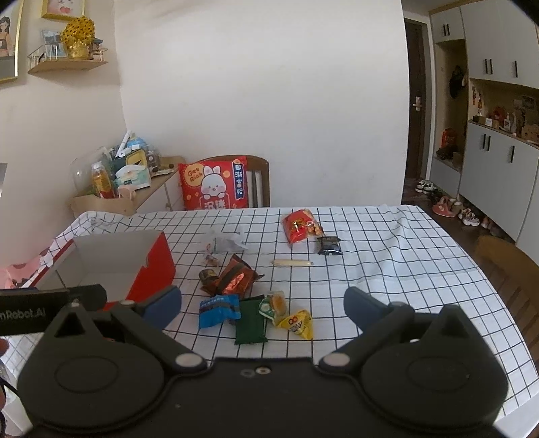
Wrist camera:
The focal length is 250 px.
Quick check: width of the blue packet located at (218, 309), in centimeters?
4.5 centimeters
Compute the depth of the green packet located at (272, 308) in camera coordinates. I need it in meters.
0.387 meters
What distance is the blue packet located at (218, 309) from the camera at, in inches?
15.1 inches
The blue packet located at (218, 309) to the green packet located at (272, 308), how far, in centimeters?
8.7 centimeters
